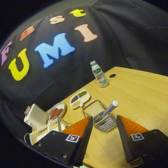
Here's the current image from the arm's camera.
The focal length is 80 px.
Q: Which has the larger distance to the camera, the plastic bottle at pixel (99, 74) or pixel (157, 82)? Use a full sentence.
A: For the plastic bottle at pixel (99, 74) versus pixel (157, 82), the deeper object is the plastic bottle at pixel (99, 74).
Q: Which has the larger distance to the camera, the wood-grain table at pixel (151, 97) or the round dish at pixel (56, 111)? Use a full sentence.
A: For the wood-grain table at pixel (151, 97) versus the round dish at pixel (56, 111), the deeper object is the round dish.
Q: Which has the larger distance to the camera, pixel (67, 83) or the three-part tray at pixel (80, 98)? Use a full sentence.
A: For pixel (67, 83) versus the three-part tray at pixel (80, 98), the deeper object is pixel (67, 83).
